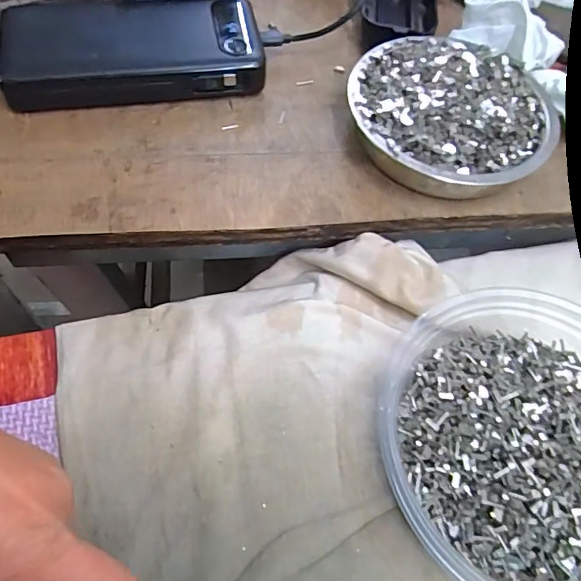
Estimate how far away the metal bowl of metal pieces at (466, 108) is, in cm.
29.8
